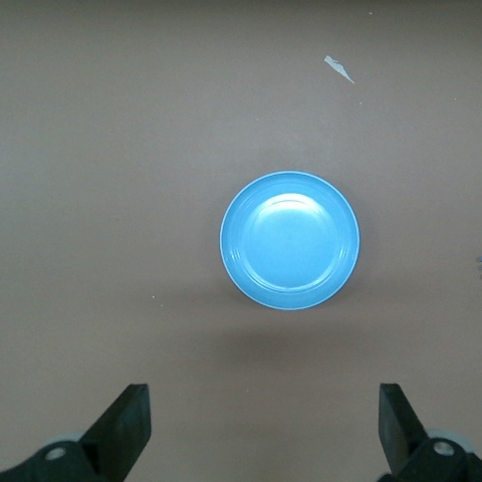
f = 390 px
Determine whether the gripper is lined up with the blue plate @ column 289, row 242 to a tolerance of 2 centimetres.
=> No
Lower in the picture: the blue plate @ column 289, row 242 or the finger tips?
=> The finger tips
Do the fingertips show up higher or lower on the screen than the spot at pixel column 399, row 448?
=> Higher
